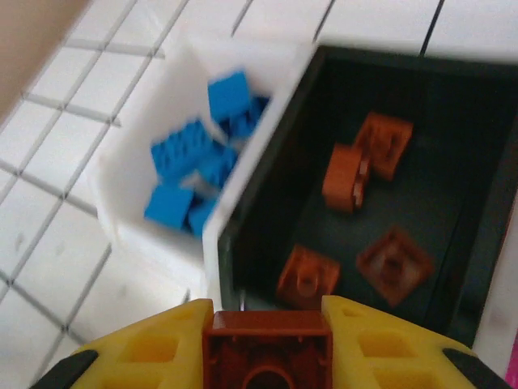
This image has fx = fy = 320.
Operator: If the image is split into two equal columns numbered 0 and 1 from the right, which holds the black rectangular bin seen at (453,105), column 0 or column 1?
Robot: Column 0.
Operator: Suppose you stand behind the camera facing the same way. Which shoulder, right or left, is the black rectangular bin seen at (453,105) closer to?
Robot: Right.
